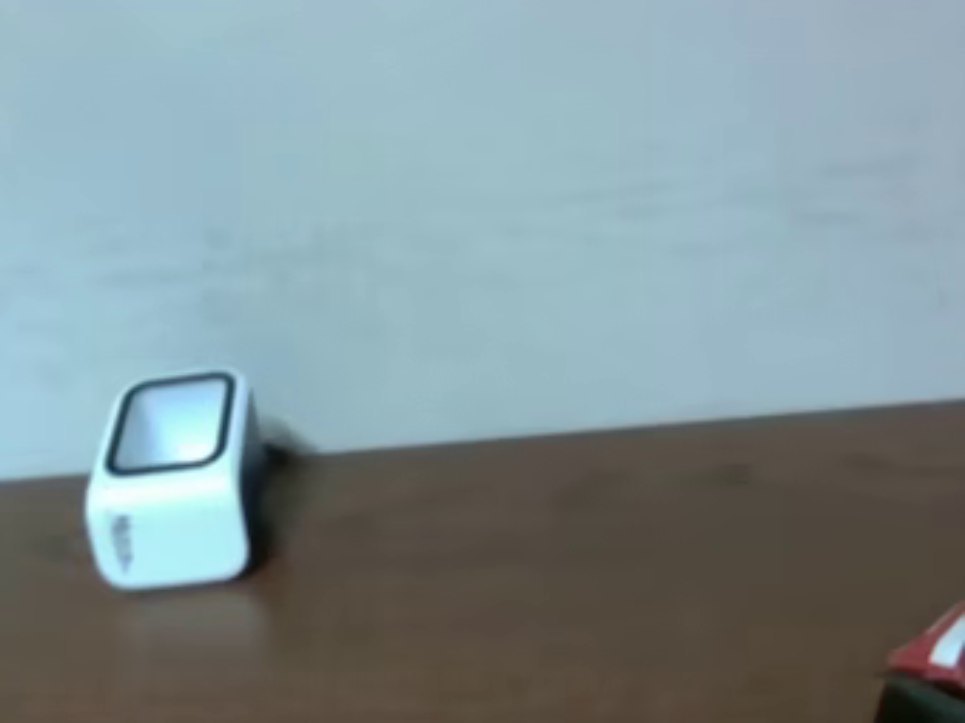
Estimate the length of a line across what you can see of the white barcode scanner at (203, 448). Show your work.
Physical span: about 13.7 cm
Edges: (156, 590), (229, 371)
Span in pixels = sqrt((229 - 156)^2 + (590 - 371)^2) = 231 px
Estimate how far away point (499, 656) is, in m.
0.43
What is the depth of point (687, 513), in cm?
51.1
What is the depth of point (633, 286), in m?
0.57
